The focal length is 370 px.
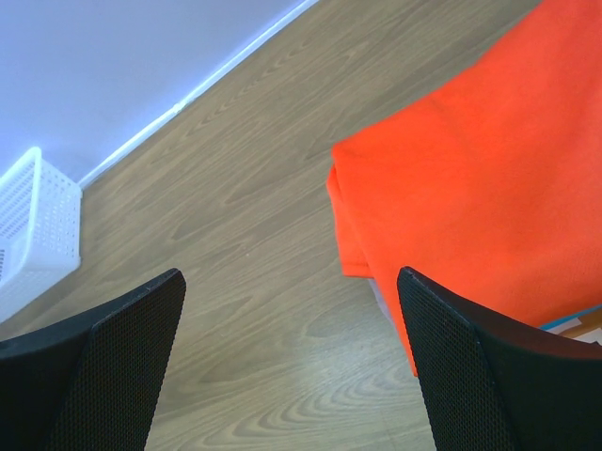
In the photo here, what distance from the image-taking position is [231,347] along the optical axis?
43.3 centimetres

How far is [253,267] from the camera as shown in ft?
1.482

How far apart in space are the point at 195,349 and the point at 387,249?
30.6cm

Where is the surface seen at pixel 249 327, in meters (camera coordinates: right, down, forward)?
(-0.063, 0.116, 0.428)

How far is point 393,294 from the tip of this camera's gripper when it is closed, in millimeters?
138

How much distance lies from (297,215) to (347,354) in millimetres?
168

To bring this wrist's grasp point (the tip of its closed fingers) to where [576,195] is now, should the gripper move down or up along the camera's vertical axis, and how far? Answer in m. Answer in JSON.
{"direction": "up", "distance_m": 0.039}

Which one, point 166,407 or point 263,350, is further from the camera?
point 166,407

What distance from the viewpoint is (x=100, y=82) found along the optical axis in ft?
1.969

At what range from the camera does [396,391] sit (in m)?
0.323

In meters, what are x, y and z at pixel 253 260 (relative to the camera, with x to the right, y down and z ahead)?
(-0.062, 0.041, 0.455)

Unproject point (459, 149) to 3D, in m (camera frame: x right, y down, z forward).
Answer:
(0.118, -0.059, 0.278)

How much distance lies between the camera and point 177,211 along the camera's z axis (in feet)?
1.855

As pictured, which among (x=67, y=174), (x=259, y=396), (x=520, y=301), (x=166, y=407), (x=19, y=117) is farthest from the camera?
(x=67, y=174)

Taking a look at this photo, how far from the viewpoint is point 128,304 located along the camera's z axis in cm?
10.4

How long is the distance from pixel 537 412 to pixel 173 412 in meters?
0.480

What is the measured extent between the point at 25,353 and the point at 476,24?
466 mm

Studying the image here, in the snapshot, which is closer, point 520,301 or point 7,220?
point 520,301

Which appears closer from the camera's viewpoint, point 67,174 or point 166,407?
point 166,407

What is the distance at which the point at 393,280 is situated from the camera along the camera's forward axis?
0.266m

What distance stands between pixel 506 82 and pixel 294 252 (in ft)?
0.857

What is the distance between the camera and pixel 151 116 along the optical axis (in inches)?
26.85

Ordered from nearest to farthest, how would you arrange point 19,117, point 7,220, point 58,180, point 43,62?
point 43,62, point 19,117, point 58,180, point 7,220

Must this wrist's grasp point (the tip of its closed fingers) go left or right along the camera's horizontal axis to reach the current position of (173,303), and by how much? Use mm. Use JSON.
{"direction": "left", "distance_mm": 43}

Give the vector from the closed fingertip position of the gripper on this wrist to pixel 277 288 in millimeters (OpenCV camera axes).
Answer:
(-24, 51, 276)

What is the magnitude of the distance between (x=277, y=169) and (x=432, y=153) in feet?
0.766

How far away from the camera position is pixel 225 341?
1.447 feet
